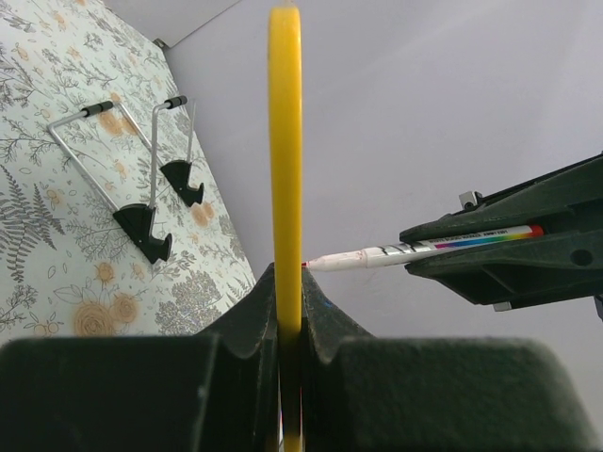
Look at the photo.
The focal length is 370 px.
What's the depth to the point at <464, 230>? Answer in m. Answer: Roughly 0.18 m from the viewpoint.
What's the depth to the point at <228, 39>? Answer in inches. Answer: Around 29 in.
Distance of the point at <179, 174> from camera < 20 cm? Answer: Nope.
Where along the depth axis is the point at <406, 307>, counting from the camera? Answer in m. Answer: I'd say 0.65 m.
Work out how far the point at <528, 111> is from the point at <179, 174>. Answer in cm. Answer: Estimated: 56 cm.
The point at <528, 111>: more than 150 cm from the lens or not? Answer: Nope.
